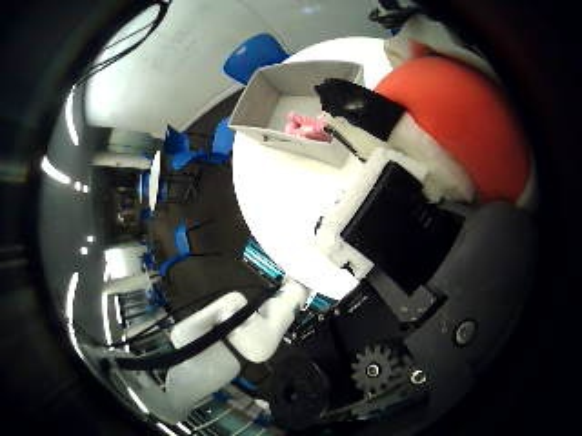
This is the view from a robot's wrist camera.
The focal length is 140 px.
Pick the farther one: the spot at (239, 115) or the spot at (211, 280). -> the spot at (211, 280)
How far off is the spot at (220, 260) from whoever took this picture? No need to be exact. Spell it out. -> one hundred ninety-four centimetres
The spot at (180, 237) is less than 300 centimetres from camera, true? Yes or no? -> yes
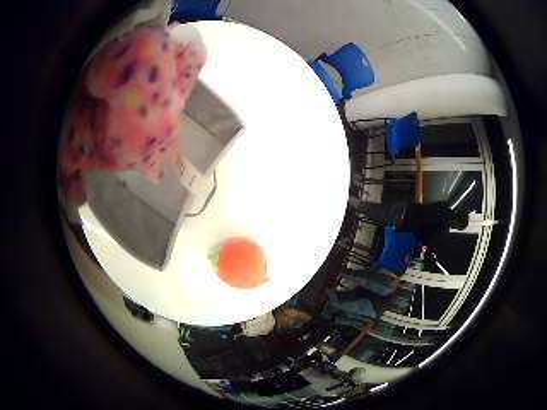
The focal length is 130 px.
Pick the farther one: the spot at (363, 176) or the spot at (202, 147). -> the spot at (363, 176)
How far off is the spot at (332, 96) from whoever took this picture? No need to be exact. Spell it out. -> one hundred two centimetres
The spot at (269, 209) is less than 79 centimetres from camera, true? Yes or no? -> yes
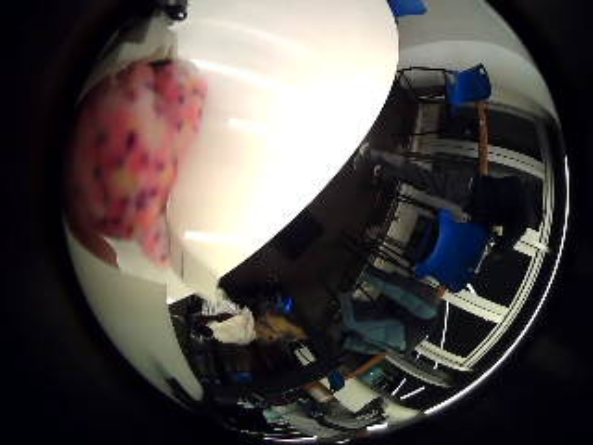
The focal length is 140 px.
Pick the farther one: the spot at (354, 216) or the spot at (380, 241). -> the spot at (380, 241)
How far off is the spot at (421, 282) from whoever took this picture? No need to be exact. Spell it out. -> sixty-four centimetres
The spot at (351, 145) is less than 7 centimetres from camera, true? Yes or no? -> no
